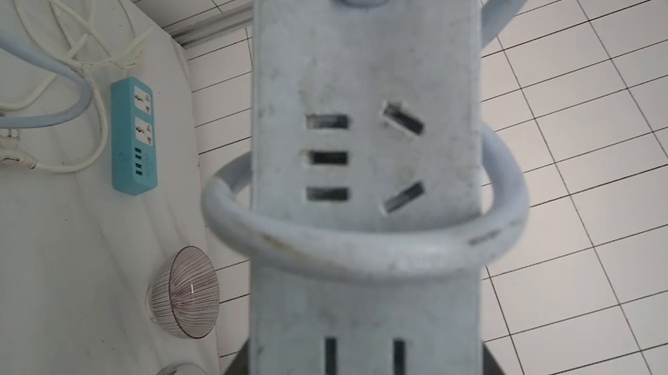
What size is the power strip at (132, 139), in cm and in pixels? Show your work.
Real span ≈ 16.0 cm
Opposite edges: (130, 77), (135, 195)
Span in the image = √((135 - 130)² + (195 - 77)²) = 118 px
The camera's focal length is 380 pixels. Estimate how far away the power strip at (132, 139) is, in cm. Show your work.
Depth = focal length × real span / span in the image = 380 × 16.0 / 118 = 51.5 cm
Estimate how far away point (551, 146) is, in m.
0.624
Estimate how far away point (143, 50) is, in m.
0.656
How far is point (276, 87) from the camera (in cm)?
8.1
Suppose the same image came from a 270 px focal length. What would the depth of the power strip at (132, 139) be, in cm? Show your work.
Depth = focal length × real span / span in the image = 270 × 16.0 / 118 = 36.6 cm
